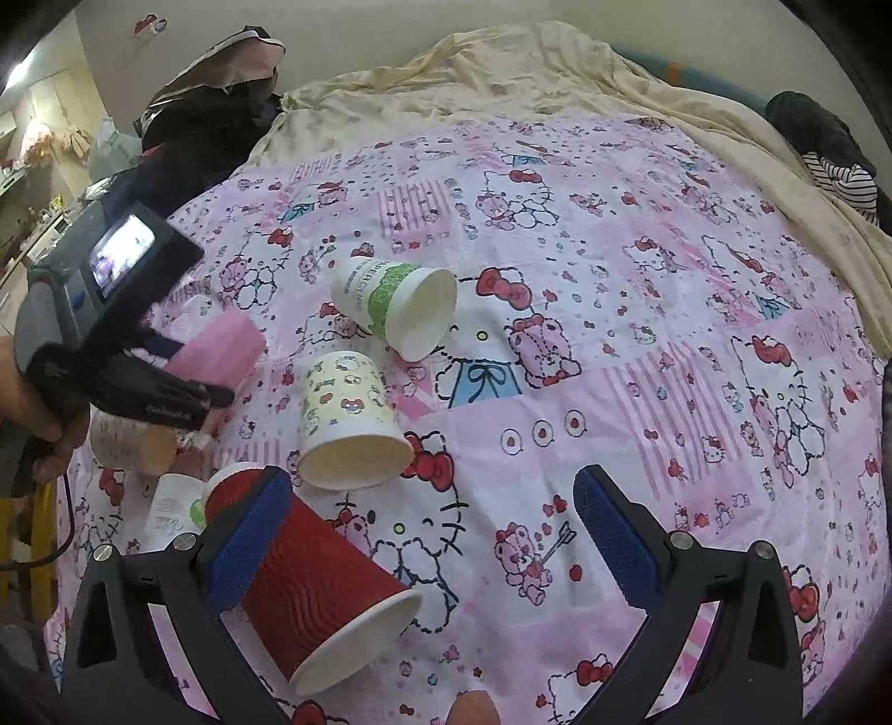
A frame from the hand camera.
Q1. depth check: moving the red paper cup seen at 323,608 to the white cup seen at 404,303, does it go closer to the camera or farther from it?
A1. farther

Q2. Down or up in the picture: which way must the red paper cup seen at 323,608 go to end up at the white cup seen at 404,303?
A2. up

